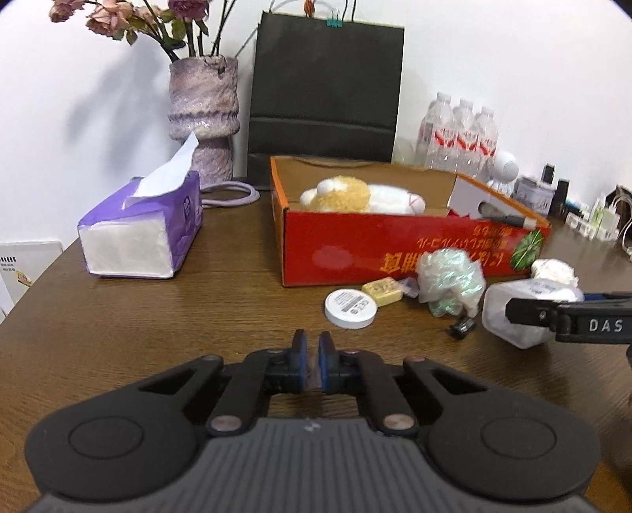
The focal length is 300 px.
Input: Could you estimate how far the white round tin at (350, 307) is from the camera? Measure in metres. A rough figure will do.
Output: 0.22 m.
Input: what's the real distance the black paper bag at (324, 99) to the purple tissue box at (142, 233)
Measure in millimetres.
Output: 368 mm.
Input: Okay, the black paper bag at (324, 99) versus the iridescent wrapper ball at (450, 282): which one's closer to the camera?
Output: The iridescent wrapper ball.
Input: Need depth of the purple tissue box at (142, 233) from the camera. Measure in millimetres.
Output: 221 mm.
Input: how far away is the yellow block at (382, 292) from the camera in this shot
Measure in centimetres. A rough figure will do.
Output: 24 cm.
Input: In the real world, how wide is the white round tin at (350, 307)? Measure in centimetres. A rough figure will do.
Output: 4 cm.
